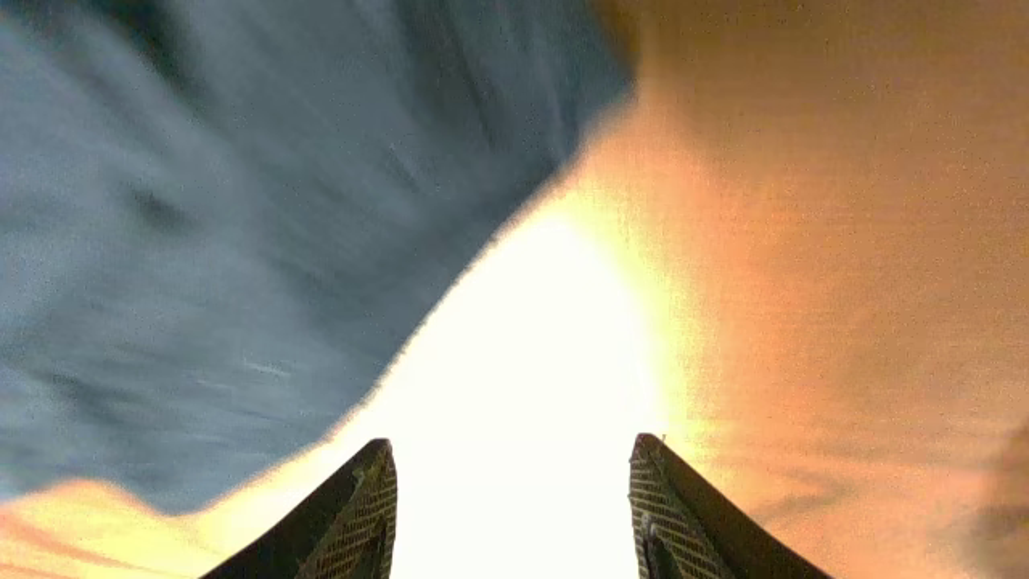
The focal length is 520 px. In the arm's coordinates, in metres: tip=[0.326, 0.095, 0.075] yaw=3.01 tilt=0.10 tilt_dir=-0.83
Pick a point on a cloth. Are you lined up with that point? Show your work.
Cloth: at (274, 153)
Spot straight below the gripper: (531, 295)
Error right in the picture ≈ -0.085 m
Error up in the picture ≈ 0.046 m
Picture right, in the arm's axes = (cos(yaw), sin(yaw)) = (cos(3.01), sin(3.01)) = (-0.991, 0.131)
Picture up, in the arm's axes = (-sin(yaw), cos(yaw)) = (-0.131, -0.991)
Move = error right × picture right + error up × picture up = -0.085 × (-0.991, 0.131) + 0.046 × (-0.131, -0.991) = (0.078, -0.057) m
New position = tip + move = (0.326, 0.095) + (0.078, -0.057) = (0.404, 0.038) m
Distance to move = √(0.078² + (-0.057)²) = 0.097 m
Lined up (within 0.02 m)? 0.097 ≥ 0.02, so no
